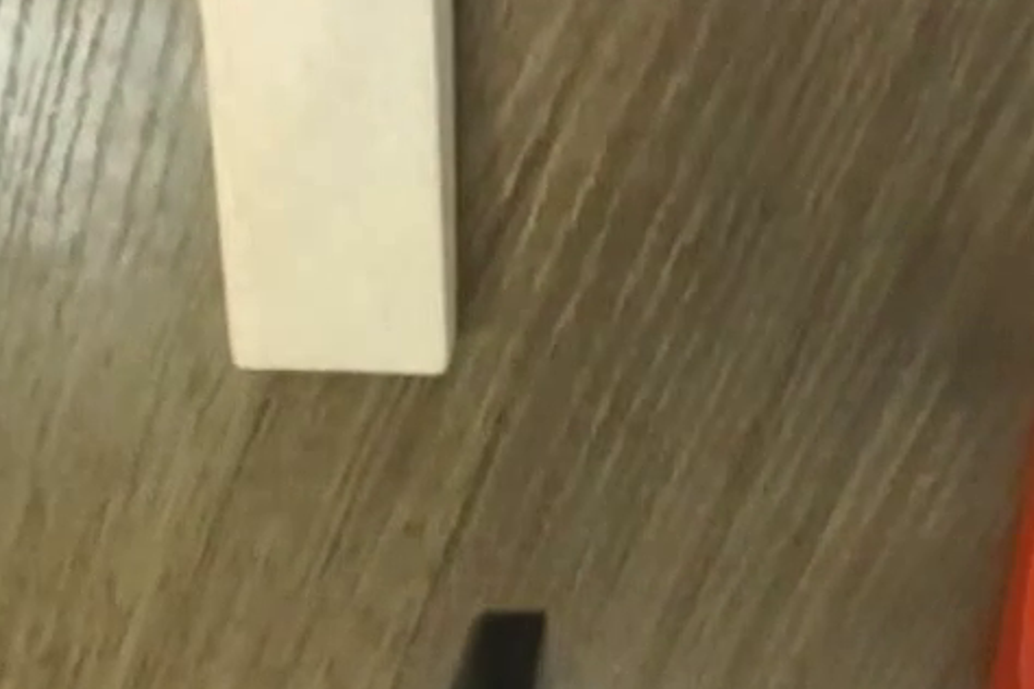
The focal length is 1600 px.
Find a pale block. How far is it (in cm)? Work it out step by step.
Position in the image: (334, 121)
Edges: (211, 127), (455, 123)
Size in the image = sqrt((455 - 211)^2 + (127 - 123)^2) = 244 px
Physical size ≈ 2.9 cm
Distance from the camera = focal length * physical size / size in the image = 1600 * 2.9 / 244 = 19.0 cm
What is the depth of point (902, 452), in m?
0.229
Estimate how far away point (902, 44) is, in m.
0.206
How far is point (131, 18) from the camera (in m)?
0.203
